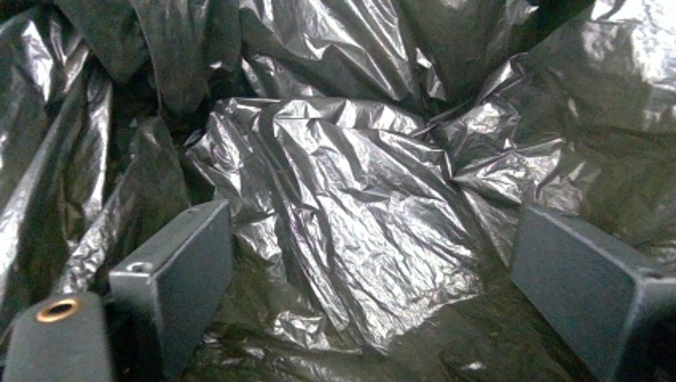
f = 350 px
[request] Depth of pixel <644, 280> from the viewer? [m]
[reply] From the viewpoint of this photo, pixel <644, 280> is 0.061 m away.
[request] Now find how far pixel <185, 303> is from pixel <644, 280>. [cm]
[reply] The distance from pixel <644, 280> to pixel <185, 303> is 8.8 cm.
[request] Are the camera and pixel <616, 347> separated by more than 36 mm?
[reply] yes
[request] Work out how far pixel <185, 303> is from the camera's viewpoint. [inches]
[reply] Looking through the camera, pixel <185, 303> is about 2.9 in away.
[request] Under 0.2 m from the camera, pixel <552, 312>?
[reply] yes
